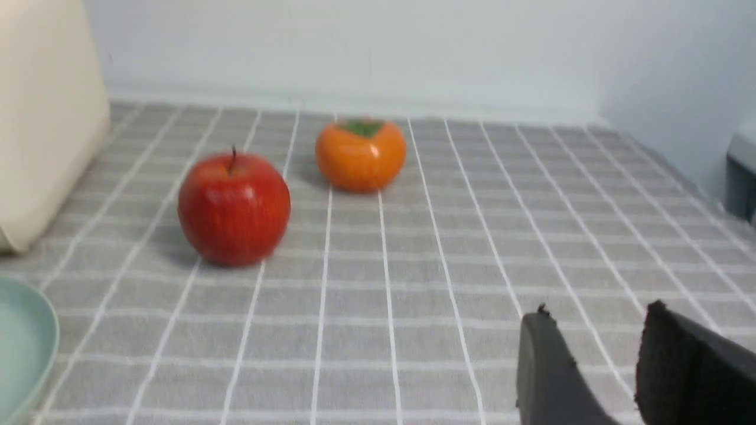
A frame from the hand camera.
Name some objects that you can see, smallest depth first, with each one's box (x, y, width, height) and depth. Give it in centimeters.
- light green plate: [0, 276, 60, 149], 33.0 cm
- red apple: [178, 148, 113, 118], 37.2 cm
- orange persimmon: [315, 119, 91, 73], 49.0 cm

